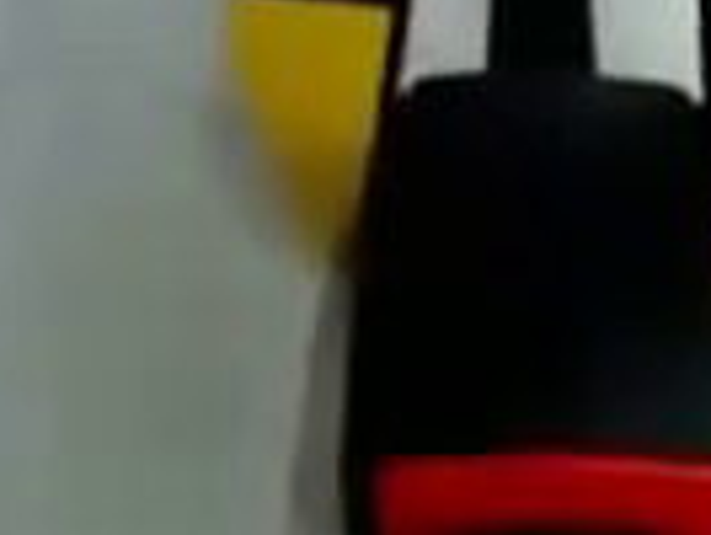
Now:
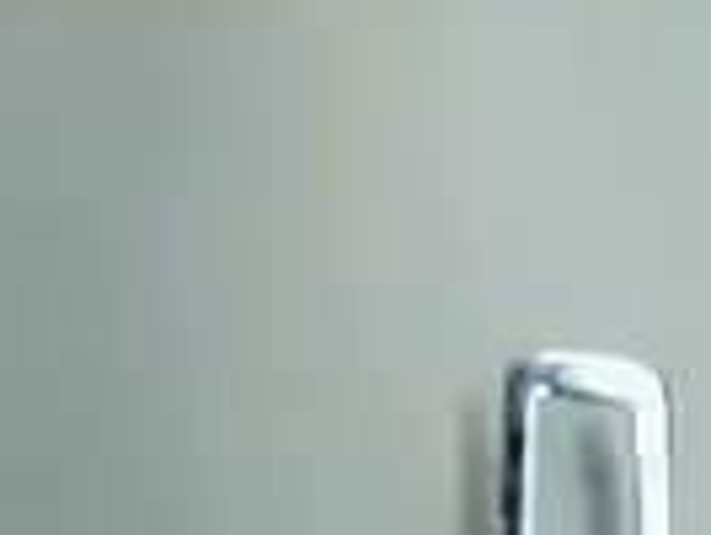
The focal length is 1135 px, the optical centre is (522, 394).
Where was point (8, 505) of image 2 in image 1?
out of view
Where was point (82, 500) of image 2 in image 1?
out of view
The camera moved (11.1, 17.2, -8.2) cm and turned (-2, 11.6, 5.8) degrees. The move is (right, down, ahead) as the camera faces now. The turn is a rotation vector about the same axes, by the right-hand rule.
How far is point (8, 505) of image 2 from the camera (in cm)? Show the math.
Match in image 1: out of view, so can't triangulate
Estimated depth ≈ 14.6 cm
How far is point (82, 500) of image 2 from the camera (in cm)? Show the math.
Match in image 1: out of view, so can't triangulate
Estimated depth ≈ 14.8 cm
